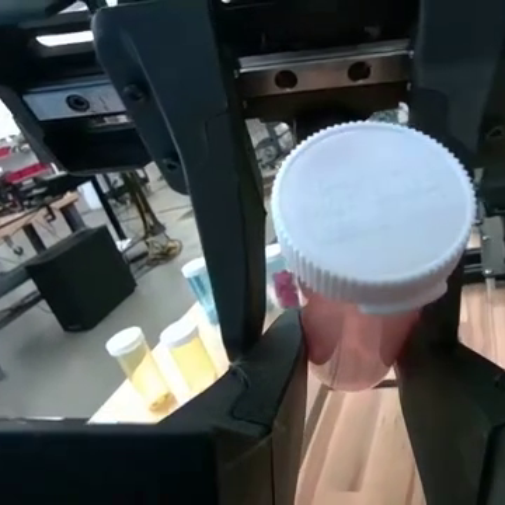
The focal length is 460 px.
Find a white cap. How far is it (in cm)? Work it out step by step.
Pixel: (375, 202)
Endpoints: (276, 176), (463, 249)
Apparent span = √((463 − 276)² + (249 − 176)²) = 201 px
True span ≈ 2.6 cm
Depth = focal length × true span ÷ apparent span = 460 × 2.6 ÷ 201 = 6.0 cm
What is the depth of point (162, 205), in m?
5.32
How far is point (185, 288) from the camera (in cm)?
332.1
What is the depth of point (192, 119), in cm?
10.2
